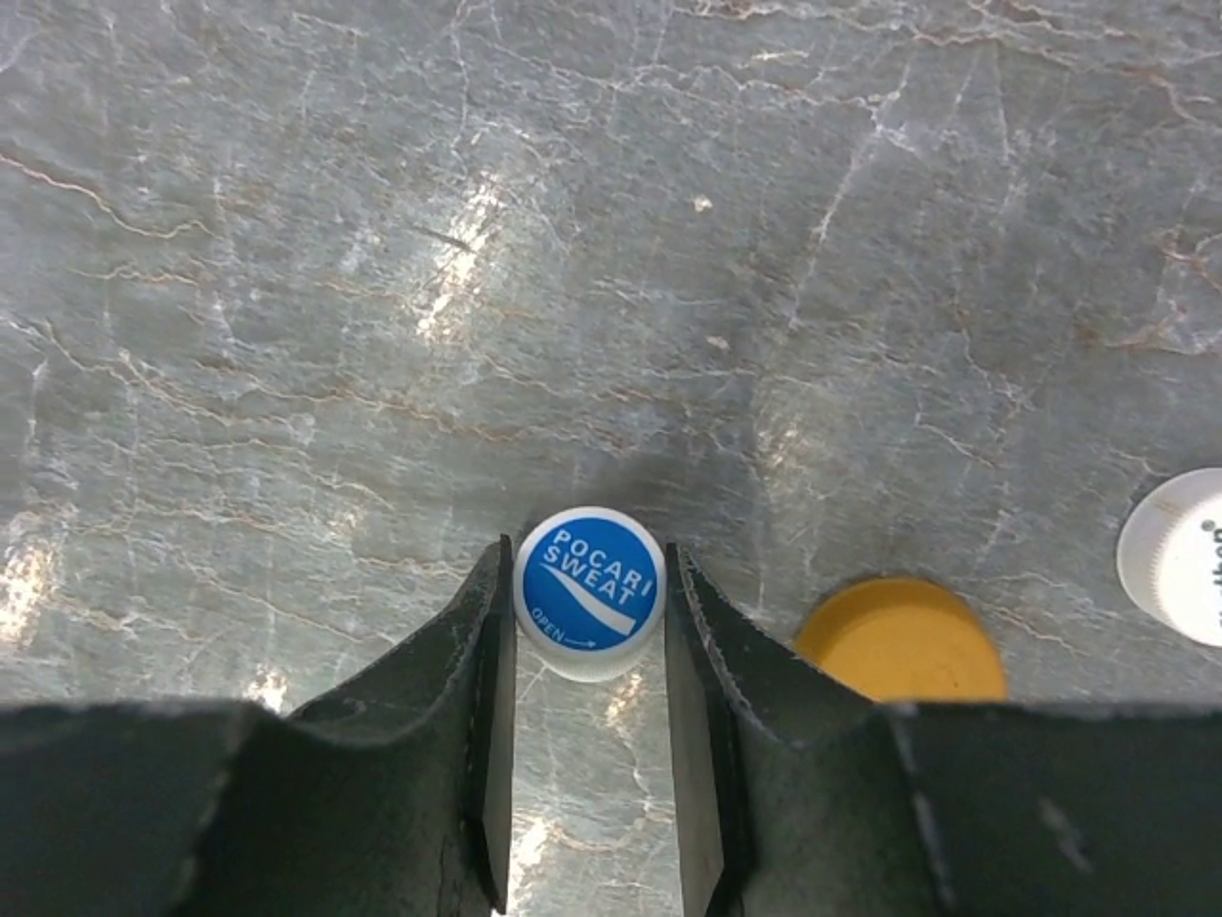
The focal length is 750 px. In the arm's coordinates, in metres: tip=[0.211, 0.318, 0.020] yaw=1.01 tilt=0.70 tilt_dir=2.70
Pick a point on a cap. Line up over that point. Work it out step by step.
Cap: at (587, 568)
Going straight down, the gripper lands at: (597, 564)
Error right in the image ≈ 0.000 m
Error up in the image ≈ 0.005 m
Image right, in the arm's axes = (cos(yaw), sin(yaw)) = (cos(1.01), sin(1.01)) = (0.532, 0.847)
Image up, in the arm's axes = (-sin(yaw), cos(yaw)) = (-0.847, 0.532)
Move = error right × image right + error up × image up = 0.000 × (0.532, 0.847) + 0.005 × (-0.847, 0.532) = (-0.004, 0.003) m
New position = tip + move = (0.211, 0.318) + (-0.004, 0.003) = (0.207, 0.321) m
Length of the move = √((-0.004)² + 0.003²) = 0.005 m
Lined up before moving (within 0.02 m)? 0.005 < 0.02, so yes
